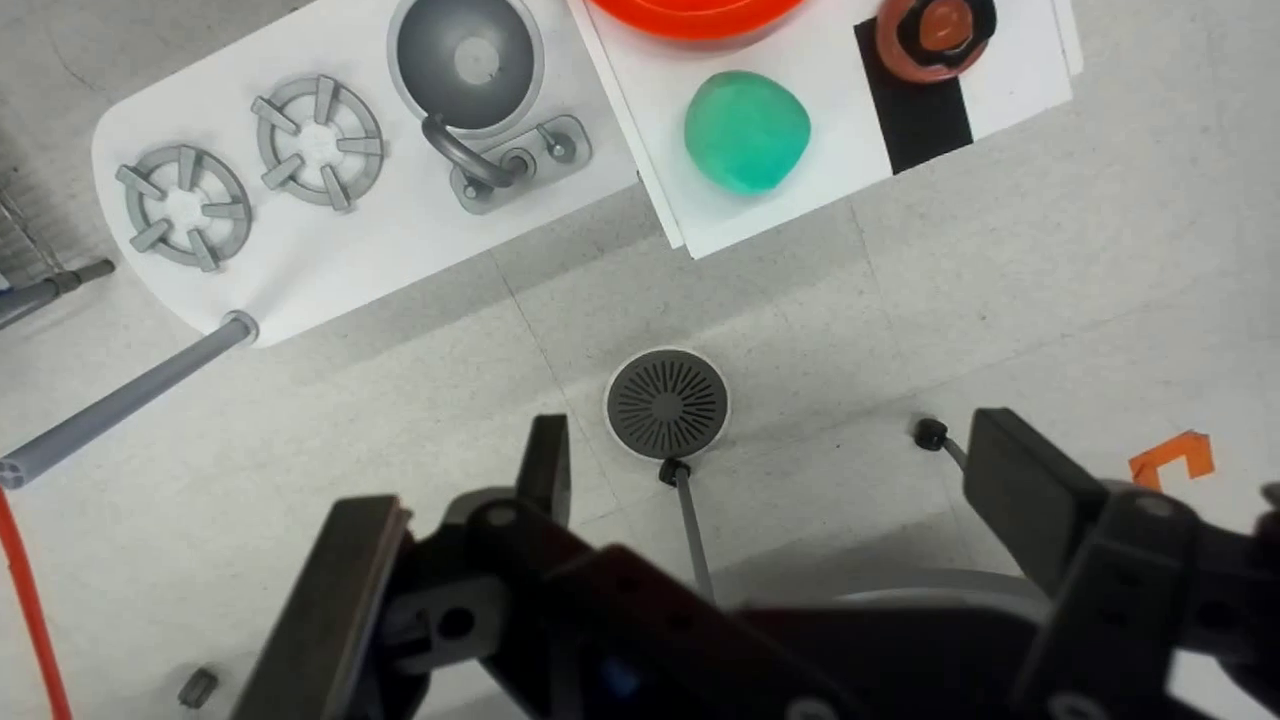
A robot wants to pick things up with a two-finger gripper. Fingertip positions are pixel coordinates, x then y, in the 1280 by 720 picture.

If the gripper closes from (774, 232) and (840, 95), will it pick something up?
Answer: No

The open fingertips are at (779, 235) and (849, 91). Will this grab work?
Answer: No

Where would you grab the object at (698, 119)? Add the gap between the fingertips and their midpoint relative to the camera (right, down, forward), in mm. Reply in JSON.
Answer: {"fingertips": [[707, 198], [778, 61]], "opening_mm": 81, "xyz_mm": [58, -126, 407]}

